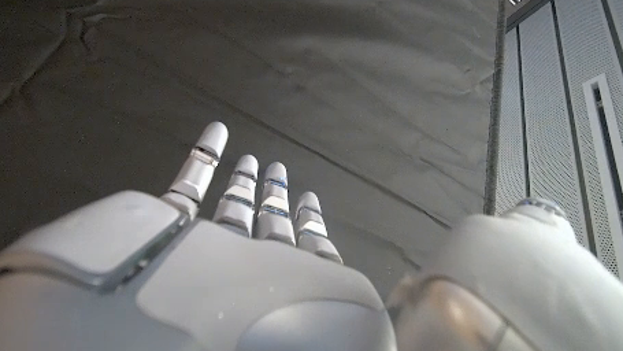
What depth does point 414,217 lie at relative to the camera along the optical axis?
55.4 centimetres

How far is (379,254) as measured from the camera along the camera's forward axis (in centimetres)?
49.4

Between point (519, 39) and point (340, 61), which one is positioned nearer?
point (340, 61)

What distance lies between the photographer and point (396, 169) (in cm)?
56.8

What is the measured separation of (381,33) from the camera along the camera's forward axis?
66.6 cm

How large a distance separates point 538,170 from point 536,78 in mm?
619

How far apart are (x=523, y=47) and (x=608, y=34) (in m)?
0.509

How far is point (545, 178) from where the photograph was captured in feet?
4.745

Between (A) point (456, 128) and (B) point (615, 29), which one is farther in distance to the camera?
(B) point (615, 29)

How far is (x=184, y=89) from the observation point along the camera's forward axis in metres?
0.425

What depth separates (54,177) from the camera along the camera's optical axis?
1.068ft

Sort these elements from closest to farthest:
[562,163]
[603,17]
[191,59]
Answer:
[191,59] < [562,163] < [603,17]

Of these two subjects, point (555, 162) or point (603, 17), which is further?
point (603, 17)

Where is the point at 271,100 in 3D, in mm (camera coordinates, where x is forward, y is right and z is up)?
(485, -64, 111)

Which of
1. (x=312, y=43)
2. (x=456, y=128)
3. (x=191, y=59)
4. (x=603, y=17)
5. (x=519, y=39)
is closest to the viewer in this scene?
(x=191, y=59)

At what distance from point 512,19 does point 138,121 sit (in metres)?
2.642

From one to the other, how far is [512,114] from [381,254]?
69.34 inches

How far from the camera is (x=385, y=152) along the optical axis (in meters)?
0.569

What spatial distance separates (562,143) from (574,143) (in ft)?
0.169

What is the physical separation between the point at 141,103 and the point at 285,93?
213 millimetres

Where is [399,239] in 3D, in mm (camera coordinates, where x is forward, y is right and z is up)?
(522, 149, -100)

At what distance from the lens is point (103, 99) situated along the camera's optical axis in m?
0.374

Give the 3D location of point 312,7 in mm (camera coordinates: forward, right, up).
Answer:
(597, 2, 307)
